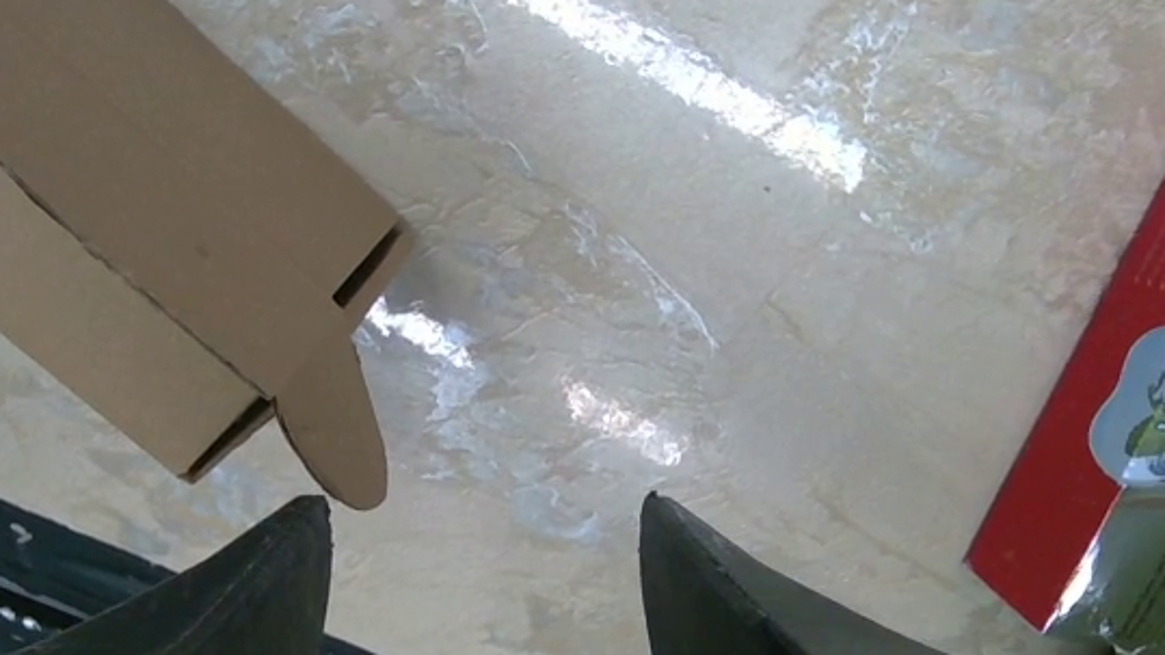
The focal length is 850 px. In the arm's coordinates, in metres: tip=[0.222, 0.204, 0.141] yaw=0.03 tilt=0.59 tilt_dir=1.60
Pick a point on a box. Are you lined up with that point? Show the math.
Box: pixel (1070, 537)
Going straight down, the gripper lands at: (486, 350)
Gap right in the picture ~ 0.182 m
Gap up in the picture ~ -0.052 m
Picture right, in the arm's axes = (cos(yaw), sin(yaw)) = (cos(0.03), sin(0.03)) = (1.000, 0.030)
Picture up, in the arm's axes = (-sin(yaw), cos(yaw)) = (-0.030, 1.000)
Move = gap right * picture right + gap up * picture up = 0.182 * (1.000, 0.030) + (-0.052) * (-0.030, 1.000) = (0.184, -0.047) m
New position = tip + move = (0.222, 0.204) + (0.184, -0.047) = (0.406, 0.157) m
Length of the move = sqrt(0.184**2 + (-0.047)**2) = 0.190 m
Lined up (within 0.02 m)? 0.190 >= 0.02, so no
